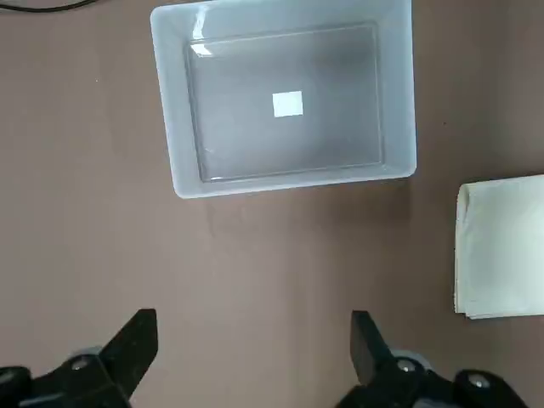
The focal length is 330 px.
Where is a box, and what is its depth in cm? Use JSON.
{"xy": [289, 183], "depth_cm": 44.9}
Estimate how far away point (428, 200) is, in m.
0.54
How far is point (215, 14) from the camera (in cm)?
42.6
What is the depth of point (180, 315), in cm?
57.9
